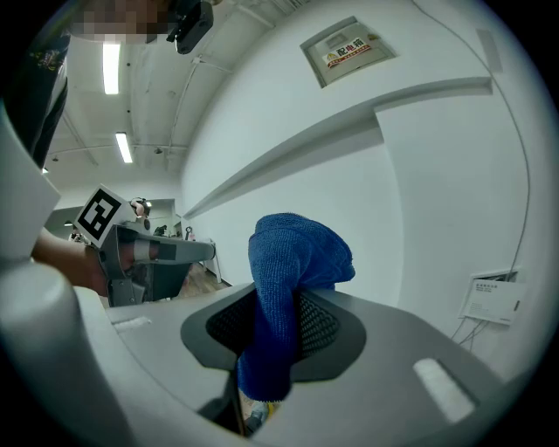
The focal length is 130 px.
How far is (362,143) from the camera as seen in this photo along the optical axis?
22.50 inches

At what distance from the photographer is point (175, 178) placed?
13.060 ft

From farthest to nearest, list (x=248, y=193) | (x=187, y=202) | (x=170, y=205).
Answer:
(x=170, y=205)
(x=187, y=202)
(x=248, y=193)

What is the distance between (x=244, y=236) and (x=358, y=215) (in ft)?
3.891

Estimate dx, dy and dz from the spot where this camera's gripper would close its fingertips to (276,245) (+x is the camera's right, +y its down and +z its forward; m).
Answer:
(0.005, -0.035, -0.009)

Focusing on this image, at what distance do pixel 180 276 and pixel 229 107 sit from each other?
175.8 cm

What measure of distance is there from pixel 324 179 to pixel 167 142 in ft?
13.153

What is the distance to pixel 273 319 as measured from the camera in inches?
3.16

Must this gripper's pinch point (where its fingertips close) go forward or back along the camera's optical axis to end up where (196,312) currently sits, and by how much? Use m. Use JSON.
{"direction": "back", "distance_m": 0.051}

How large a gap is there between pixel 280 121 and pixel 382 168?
66.0 cm

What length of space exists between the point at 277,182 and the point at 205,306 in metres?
1.029

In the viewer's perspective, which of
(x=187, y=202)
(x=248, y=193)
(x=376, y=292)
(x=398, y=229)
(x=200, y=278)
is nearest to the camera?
(x=398, y=229)

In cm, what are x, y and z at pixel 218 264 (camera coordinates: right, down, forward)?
(-113.9, 81.1, 229.1)

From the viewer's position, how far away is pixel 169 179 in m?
3.797

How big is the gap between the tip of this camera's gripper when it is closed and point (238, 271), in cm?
185.8

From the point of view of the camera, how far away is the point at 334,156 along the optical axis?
69.2cm

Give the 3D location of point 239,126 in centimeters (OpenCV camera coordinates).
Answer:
(-37.0, -88.8, 105.1)

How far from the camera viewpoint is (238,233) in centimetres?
157.7

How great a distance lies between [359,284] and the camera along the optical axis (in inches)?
26.32

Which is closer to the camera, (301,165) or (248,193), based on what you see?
(301,165)

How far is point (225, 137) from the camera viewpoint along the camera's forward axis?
1256mm

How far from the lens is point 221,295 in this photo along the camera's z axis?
7.7 cm

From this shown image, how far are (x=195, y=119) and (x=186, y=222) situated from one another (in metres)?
3.429

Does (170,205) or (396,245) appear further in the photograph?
(170,205)

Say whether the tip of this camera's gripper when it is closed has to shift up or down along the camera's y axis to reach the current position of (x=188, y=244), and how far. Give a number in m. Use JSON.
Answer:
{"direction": "up", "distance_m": 0.022}

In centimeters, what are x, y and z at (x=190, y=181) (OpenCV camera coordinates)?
(-195.8, -88.4, 253.7)

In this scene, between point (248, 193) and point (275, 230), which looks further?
point (248, 193)
